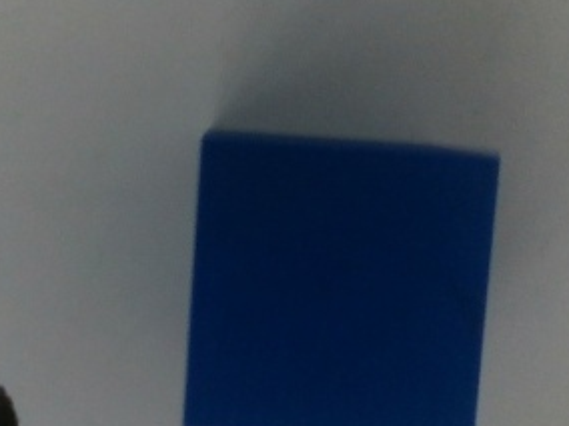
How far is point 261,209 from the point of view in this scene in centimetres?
14.5

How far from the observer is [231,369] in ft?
0.481

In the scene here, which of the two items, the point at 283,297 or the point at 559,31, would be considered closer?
the point at 283,297

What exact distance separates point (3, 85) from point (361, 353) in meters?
0.098

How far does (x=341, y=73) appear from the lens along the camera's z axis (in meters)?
0.194

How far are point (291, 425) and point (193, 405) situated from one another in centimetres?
1.6

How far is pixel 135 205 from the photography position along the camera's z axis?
19.4cm

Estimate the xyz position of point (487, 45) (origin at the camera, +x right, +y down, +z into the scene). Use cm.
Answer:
(4.3, -3.6, 19.6)

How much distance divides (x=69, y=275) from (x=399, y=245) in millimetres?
82

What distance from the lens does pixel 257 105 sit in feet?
0.634

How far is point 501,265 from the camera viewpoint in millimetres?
201

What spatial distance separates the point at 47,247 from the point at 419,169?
3.48 inches

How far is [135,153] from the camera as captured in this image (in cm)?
19.3

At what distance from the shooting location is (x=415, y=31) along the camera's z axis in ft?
0.638

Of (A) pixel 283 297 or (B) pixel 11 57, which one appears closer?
(A) pixel 283 297

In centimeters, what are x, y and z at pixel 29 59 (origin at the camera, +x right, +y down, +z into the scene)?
(-5.4, -3.3, 19.0)

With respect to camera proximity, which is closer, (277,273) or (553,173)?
(277,273)

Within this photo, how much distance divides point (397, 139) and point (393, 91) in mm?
10

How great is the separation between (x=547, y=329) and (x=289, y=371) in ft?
0.261

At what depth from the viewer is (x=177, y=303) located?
0.197m

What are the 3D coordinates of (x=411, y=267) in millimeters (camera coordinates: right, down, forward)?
(20, 9, 147)
